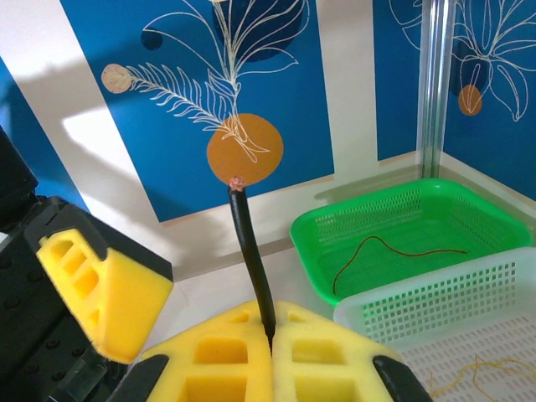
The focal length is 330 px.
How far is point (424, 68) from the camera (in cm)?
67.8
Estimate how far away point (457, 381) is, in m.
0.452
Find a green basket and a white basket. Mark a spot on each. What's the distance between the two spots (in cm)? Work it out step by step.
Green basket: at (423, 215), depth ≈ 74.0 cm
White basket: at (445, 316), depth ≈ 50.9 cm
Gap across the image ≈ 16.4 cm
Depth gap = 74.0 − 50.9 = 23.1 cm
Distance = √(gap across the image² + depth gap²) = √(16.4² + 23.1²) = 28.3 cm
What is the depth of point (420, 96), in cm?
71.3
